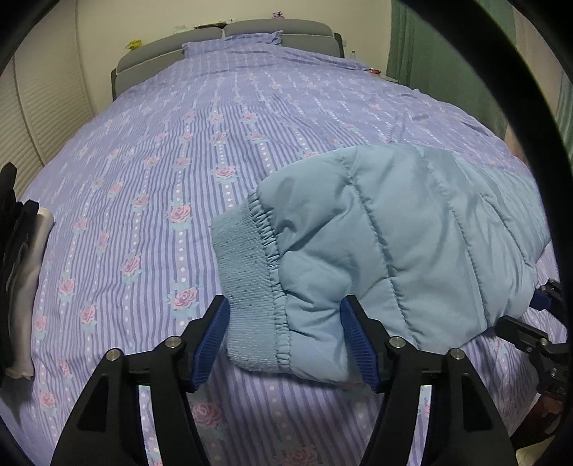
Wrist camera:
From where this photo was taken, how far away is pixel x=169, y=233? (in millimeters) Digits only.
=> 171
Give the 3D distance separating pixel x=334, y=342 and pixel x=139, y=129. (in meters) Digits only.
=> 0.479
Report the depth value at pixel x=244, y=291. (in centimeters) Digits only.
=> 11.1
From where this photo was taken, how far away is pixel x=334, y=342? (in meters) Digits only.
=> 0.098
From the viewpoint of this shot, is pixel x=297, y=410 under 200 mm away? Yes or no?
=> yes
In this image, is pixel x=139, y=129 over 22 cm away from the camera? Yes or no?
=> yes
